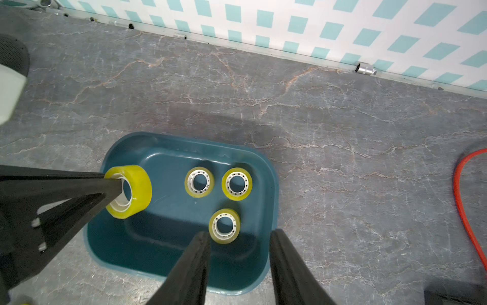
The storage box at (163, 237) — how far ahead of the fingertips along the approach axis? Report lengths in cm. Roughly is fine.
That'd be 12 centimetres.

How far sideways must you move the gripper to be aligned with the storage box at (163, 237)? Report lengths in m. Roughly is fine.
Should be 0.12 metres left.

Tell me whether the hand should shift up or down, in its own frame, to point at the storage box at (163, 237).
The gripper should go down.

